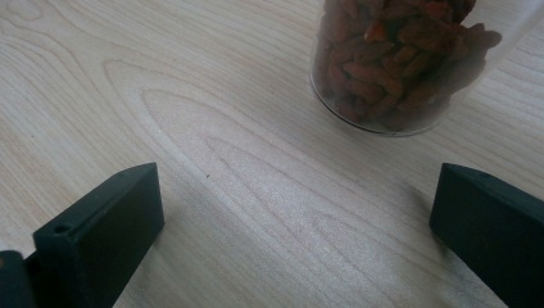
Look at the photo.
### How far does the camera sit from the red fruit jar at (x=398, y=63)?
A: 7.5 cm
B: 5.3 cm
A

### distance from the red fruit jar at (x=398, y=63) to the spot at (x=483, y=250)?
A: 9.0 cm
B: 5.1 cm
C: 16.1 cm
B

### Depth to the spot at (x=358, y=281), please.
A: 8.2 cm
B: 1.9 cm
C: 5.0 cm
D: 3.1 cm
A

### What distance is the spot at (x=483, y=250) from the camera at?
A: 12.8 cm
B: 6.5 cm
B

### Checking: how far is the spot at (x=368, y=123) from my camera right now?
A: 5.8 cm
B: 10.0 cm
B

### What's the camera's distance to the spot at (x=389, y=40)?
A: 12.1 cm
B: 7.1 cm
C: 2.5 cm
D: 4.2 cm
B

